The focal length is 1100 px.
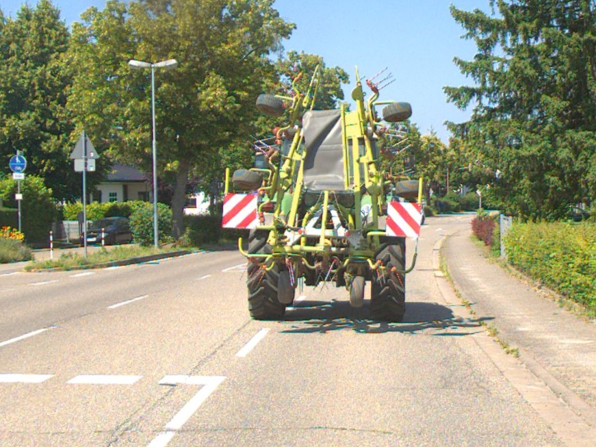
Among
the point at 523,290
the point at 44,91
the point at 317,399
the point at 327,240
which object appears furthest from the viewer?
the point at 44,91

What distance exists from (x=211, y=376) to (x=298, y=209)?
4121 mm

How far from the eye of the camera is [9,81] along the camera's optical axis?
57.7m

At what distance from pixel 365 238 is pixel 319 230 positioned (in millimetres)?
1826

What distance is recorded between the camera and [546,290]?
21.1m

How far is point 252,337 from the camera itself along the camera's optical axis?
14.1 m

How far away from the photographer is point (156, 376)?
10.9 meters

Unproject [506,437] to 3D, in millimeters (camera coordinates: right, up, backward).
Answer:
(1475, -1444, -7769)

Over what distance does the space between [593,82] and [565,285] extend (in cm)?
2067

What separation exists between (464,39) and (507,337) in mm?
26222

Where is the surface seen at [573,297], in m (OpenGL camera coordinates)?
(4.57, -1.17, -18.15)

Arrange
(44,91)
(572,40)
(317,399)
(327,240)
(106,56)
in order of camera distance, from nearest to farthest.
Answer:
1. (317,399)
2. (327,240)
3. (572,40)
4. (106,56)
5. (44,91)

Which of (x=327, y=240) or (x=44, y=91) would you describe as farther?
(x=44, y=91)

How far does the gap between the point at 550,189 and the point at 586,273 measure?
19276 mm

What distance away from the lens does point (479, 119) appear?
38.2 meters

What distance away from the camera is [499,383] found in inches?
409

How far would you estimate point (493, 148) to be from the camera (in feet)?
119

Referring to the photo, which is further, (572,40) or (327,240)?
(572,40)

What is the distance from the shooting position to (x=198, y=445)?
7.53 meters

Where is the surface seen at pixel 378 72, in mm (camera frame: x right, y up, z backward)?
(1083, 1935, -14776)

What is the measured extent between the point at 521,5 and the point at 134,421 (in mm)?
32423

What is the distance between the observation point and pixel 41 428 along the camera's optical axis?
8179 millimetres
